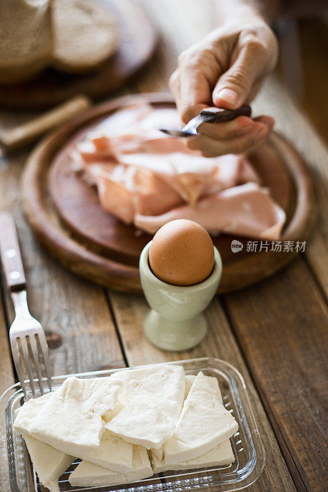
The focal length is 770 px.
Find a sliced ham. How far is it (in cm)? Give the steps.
Pixel: (173, 178)
Endpoints: (79, 143), (282, 222)
Span in the image = √((282 - 79)² + (222 - 143)²) = 218 px
Real span ≈ 18.5 cm
Depth = focal length · real span / span in the image = 770 · 18.5 / 218 = 65.3 cm
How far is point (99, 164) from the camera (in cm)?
68.4
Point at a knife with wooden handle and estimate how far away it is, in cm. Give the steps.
Pixel: (208, 119)
Endpoints: (163, 132), (249, 106)
Span in the image = √((249 - 163)² + (132 - 106)²) = 90 px
Real span ≈ 6.8 cm
Depth = focal length · real span / span in the image = 770 · 6.8 / 90 = 58.2 cm
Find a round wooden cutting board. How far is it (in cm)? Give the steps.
Pixel: (123, 243)
Endpoints: (24, 204), (312, 219)
Span in the image = √((312 - 24)² + (219 - 204)²) = 288 px
Real span ≈ 25.0 cm
Depth = focal length · real span / span in the image = 770 · 25.0 / 288 = 66.8 cm
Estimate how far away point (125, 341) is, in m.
0.61
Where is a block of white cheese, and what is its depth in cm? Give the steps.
Pixel: (156, 386)
Endpoints: (118, 371), (182, 404)
Span in the image = √((182 - 118)² + (404 - 371)²) = 72 px
Real span ≈ 4.9 cm
Depth = focal length · real span / span in the image = 770 · 4.9 / 72 = 52.4 cm
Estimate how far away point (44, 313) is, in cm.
61.9
